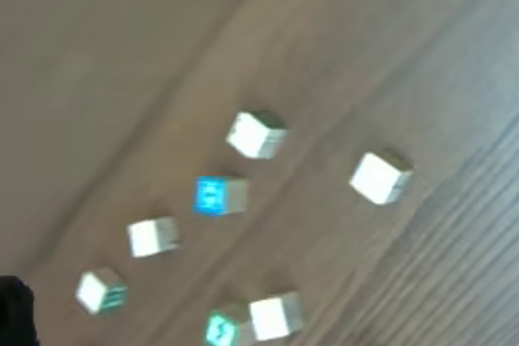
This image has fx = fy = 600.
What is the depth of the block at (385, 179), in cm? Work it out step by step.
Physical size ~ 3.8 cm
Edge pixels: (359, 166), (404, 189)
Size in the image = sqrt((404 - 359)**2 + (189 - 166)**2) = 51 px
Distance from the camera = focal length * physical size / size in the image = 600 * 3.8 / 51 = 44.7 cm
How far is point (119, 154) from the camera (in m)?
0.63
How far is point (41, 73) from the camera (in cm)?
48.5
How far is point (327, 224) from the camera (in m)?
0.51
